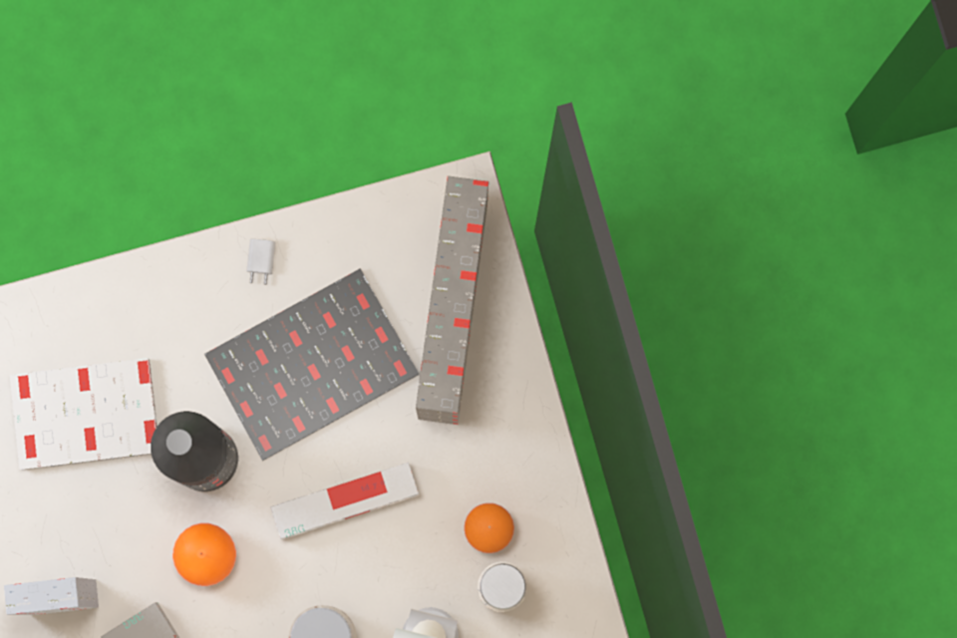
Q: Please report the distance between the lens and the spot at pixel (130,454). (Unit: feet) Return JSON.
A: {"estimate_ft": 10.9}
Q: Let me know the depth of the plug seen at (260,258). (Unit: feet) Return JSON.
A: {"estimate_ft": 11.0}
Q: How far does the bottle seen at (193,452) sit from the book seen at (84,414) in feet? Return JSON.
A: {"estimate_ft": 1.1}
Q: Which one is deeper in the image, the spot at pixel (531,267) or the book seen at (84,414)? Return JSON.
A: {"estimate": "spot at pixel (531,267)"}
